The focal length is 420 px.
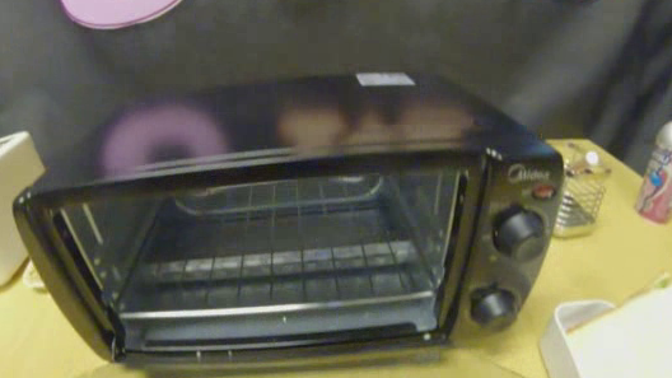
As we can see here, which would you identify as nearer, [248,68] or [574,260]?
[574,260]

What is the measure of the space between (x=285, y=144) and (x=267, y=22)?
50.9 cm

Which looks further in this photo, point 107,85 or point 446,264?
point 107,85

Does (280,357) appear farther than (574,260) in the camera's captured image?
No

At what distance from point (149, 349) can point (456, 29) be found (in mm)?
717

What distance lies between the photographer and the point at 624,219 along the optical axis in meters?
0.492

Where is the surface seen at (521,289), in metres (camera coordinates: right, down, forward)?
(0.134, 0.077, 0.271)

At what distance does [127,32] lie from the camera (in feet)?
1.960

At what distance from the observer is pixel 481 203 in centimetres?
23.3

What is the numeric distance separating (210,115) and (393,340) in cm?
23.4

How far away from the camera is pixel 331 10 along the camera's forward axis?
2.098ft

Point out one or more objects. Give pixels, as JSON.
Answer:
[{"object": "small glass jar", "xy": [582, 192]}, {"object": "black toaster oven", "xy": [298, 218]}, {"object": "slim bottle", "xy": [666, 163]}]

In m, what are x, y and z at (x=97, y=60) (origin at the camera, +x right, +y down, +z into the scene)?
(-0.401, -0.275, 0.611)

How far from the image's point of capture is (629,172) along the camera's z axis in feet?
2.060

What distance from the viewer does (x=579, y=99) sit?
2.514ft

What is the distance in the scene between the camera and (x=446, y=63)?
2.341 ft

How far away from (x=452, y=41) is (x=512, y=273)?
57.7cm

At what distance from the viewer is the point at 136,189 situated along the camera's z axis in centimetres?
19.8
